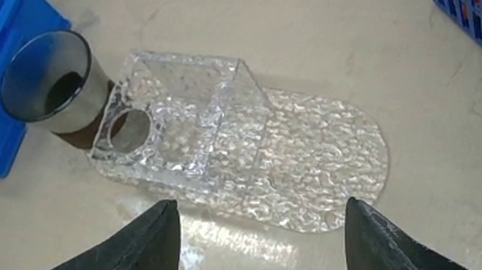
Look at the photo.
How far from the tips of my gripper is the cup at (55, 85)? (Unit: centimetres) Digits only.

36.0

